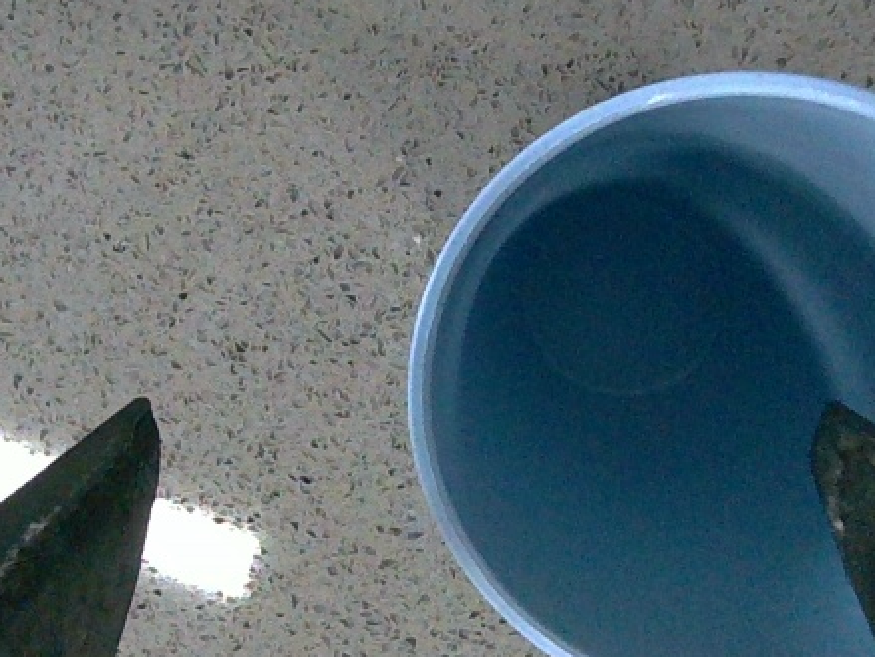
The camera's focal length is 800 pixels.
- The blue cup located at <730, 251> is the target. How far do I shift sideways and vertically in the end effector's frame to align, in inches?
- Right by 2.7 in; down by 0.9 in.
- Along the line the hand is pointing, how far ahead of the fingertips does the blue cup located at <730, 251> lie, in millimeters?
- 87 mm.
